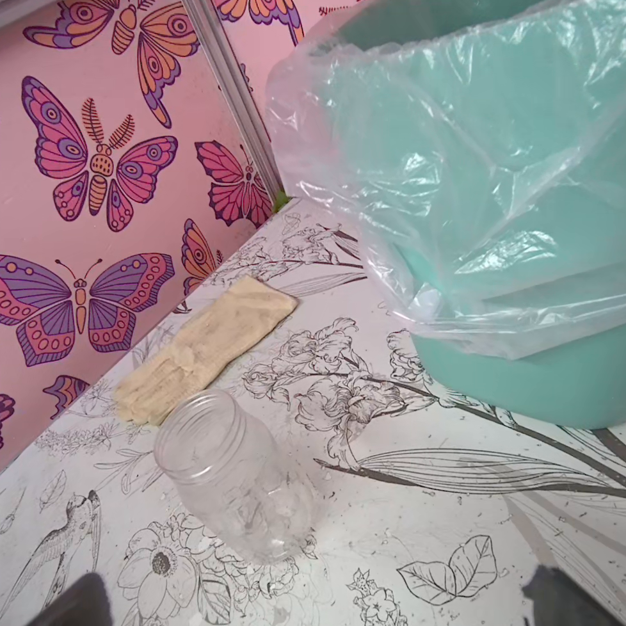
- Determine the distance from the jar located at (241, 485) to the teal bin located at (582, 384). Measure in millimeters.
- Estimated: 227 millimeters.
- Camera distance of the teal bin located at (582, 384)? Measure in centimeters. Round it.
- That's 28 centimeters.
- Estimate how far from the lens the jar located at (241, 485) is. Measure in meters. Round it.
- Looks like 0.28 meters.
